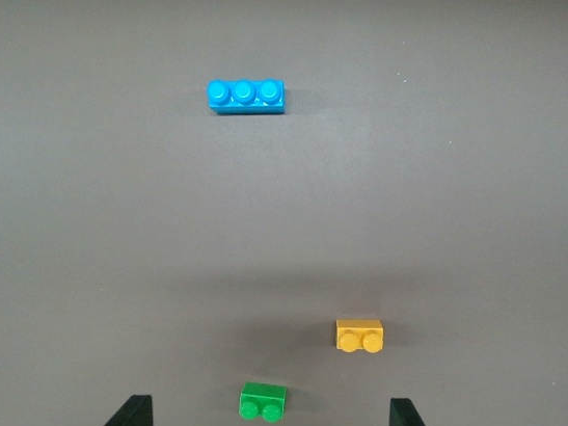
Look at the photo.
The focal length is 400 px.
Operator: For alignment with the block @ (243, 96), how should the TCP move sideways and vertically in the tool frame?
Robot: 2.3 inches to the left, 8.9 inches up
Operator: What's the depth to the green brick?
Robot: 22.2 inches
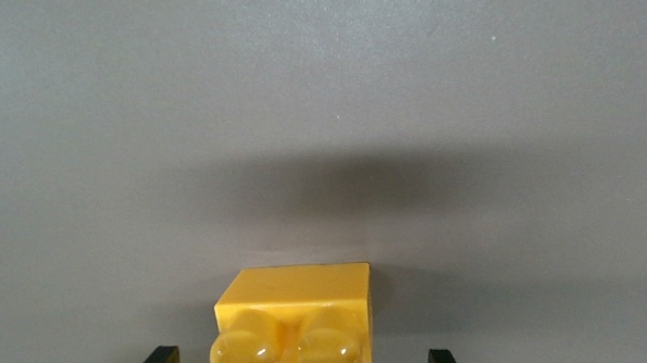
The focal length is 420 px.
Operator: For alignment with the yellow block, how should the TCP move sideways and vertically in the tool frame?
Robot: 0.1 inches to the left, 0.5 inches up
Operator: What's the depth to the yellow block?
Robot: 6.7 inches
